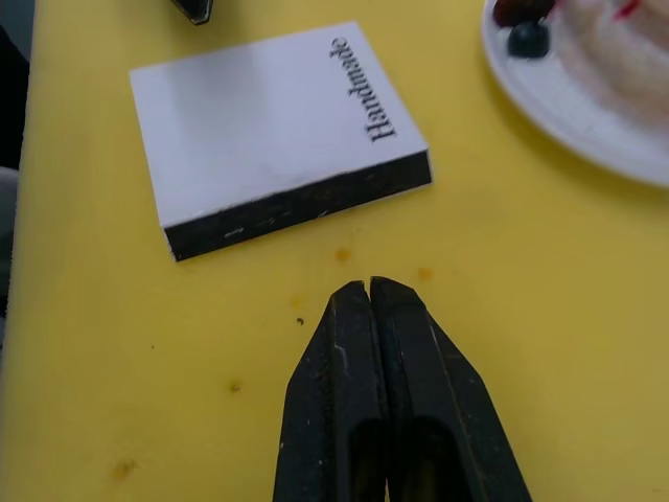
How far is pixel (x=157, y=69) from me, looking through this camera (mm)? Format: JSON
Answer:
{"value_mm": 148}
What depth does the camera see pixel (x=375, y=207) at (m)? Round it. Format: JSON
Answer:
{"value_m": 0.13}
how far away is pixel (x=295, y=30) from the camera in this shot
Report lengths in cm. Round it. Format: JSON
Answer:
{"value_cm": 16}
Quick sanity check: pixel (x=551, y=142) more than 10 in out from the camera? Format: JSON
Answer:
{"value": false}
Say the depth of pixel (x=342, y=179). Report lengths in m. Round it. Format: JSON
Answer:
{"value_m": 0.13}
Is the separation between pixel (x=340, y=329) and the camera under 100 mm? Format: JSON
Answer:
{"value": true}
